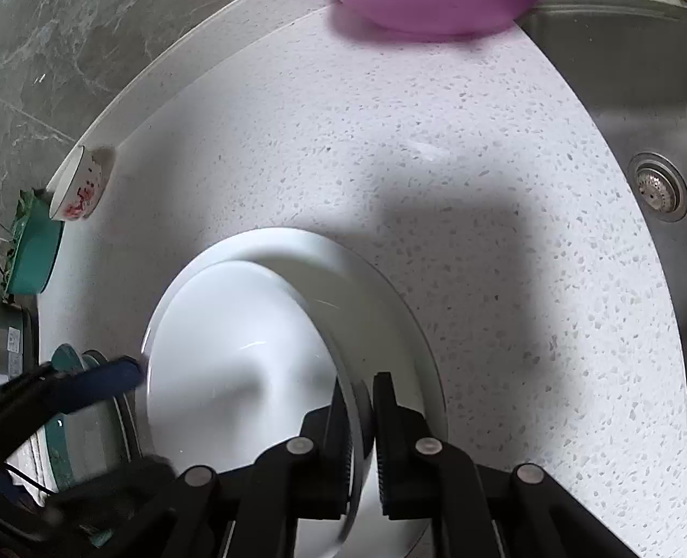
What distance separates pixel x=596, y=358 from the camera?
Pixel x=596, y=358 appears at a camera distance of 11.5 centimeters.
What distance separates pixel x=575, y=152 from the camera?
Pixel x=575, y=152 appears at a camera distance of 14.1 centimeters.
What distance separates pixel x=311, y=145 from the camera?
Pixel x=311, y=145 appears at a camera distance of 21.4 centimeters.
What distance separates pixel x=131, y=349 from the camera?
Pixel x=131, y=349 appears at a camera distance of 24.3 centimeters.
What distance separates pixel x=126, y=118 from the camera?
Pixel x=126, y=118 appears at a camera distance of 35.5 centimeters.
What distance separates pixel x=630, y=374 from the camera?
Pixel x=630, y=374 appears at a camera distance of 10.5 centimeters.
